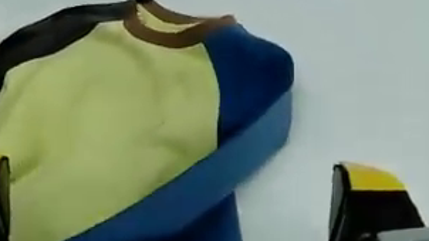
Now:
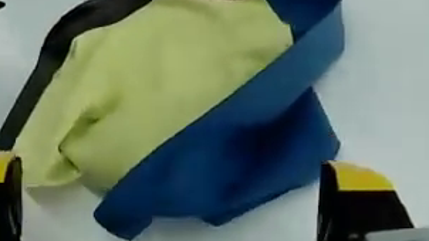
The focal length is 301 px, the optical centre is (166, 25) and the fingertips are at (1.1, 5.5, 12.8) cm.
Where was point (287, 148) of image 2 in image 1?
out of view
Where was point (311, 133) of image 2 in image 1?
out of view
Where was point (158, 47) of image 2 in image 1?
[84, 97]
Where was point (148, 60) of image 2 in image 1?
[72, 112]
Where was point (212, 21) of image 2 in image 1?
[143, 73]
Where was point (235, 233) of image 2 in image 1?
out of view
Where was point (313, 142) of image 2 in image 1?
out of view
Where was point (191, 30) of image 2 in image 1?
[121, 79]
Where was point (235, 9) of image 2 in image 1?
[170, 60]
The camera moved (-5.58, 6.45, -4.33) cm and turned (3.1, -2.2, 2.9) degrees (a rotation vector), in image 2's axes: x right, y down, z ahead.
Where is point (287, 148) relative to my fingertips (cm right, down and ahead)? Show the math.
Same point in image 1: out of view, so can't triangulate
Estimated depth ~ 16.7 cm
Right of the camera ~ 7.6 cm
Down from the camera ~ 7.7 cm
From the fingertips = (right, down, depth) - fingertips = (7.6, 7.7, 16.7) - (1.1, 5.5, 12.8) = (6.5, 2.2, 3.9) cm
Between the fingers? no
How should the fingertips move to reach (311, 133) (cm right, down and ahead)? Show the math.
Same point in image 1: out of view, so can't triangulate
Estimated depth ~ 17.0 cm
Right of the camera ~ 9.4 cm
Down from the camera ~ 7.1 cm
From the fingertips = (right, down, depth) - fingertips = (9.4, 7.1, 17.0) - (1.1, 5.5, 12.8) = (8.3, 1.6, 4.2) cm
Between the fingers? no
